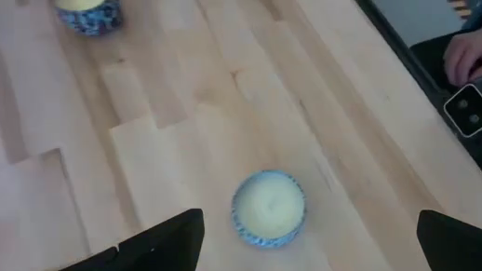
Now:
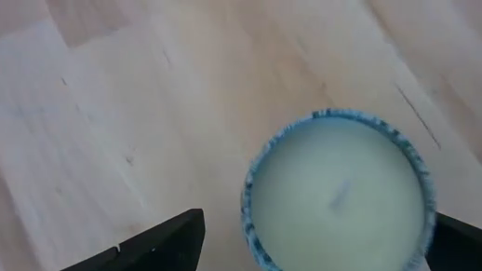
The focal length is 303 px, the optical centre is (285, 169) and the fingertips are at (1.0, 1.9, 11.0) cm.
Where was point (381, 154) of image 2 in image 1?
[288, 186]
